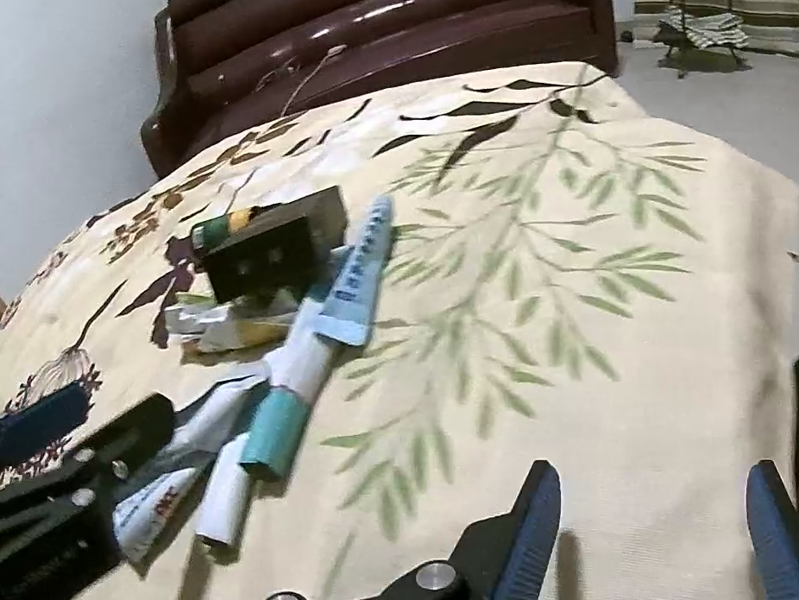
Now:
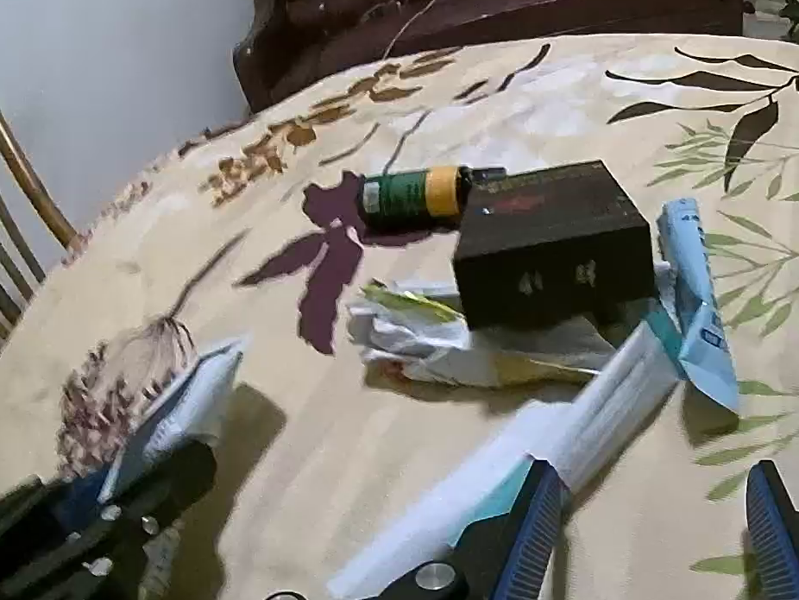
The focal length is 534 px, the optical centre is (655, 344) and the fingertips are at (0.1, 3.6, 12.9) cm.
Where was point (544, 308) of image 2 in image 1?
[257, 284]
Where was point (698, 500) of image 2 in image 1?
[340, 403]
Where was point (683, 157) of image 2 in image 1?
[411, 173]
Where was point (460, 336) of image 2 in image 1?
[222, 314]
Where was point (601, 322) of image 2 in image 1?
[301, 291]
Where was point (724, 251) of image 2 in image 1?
[410, 235]
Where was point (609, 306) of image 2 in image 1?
[303, 280]
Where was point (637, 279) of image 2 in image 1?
[306, 255]
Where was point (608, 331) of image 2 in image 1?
[302, 297]
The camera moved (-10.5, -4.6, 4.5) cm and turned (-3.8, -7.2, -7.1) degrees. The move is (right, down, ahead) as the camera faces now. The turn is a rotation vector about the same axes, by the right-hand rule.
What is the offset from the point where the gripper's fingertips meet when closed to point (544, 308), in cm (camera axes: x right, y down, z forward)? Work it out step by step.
In image 1: (257, 284)
Lens distortion: too large to triangulate
Depth ~ 14.4 cm
Right of the camera = (x - centre x) * depth / focal length = (544 - 655) * 14.4 / 534 = -3.0 cm
Down from the camera = (y - centre y) * depth / focal length = (308 - 344) * 14.4 / 534 = -1.0 cm
From the fingertips = (right, down, depth) - fingertips = (-3.0, -1.0, 14.4) - (0.1, 3.6, 12.9) = (-3.1, -4.6, 1.5) cm
Between the fingers? no
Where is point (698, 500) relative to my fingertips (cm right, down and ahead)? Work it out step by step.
In image 1: (340, 403)
Lens distortion: too large to triangulate
Depth ~ 13.7 cm
Right of the camera ~ 1.2 cm
Down from the camera ~ 4.2 cm
From the fingertips = (right, down, depth) - fingertips = (1.2, 4.2, 13.7) - (0.1, 3.6, 12.9) = (1.1, 0.6, 0.8) cm
Between the fingers? maybe
